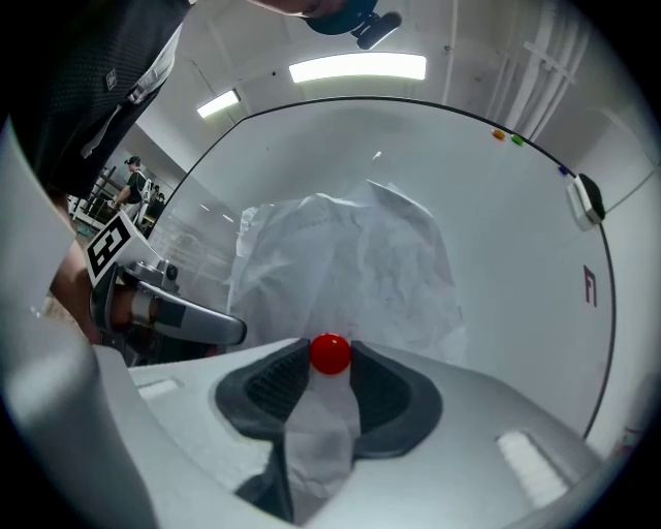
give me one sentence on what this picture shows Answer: A fisheye wrist-camera view of a gripper with dark fingers and a red ball between their tips, with a wrinkled white sheet in front of a whiteboard, and people partly visible in a bright room.
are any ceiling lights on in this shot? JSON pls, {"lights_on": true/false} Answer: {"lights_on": true}
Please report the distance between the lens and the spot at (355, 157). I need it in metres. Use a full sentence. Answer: The image puts the spot at (355, 157) at a depth of 0.206 m.
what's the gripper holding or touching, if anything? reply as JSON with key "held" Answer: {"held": "a crumpled sheet of white paper"}
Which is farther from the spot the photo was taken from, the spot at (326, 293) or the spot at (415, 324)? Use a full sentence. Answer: Of the spot at (326, 293) and the spot at (415, 324), the more distant from the viewpoint is the spot at (326, 293).
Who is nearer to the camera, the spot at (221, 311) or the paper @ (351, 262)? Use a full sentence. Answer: Weighing the spot at (221, 311) against the paper @ (351, 262) for camera distance, the nearer is the paper @ (351, 262).
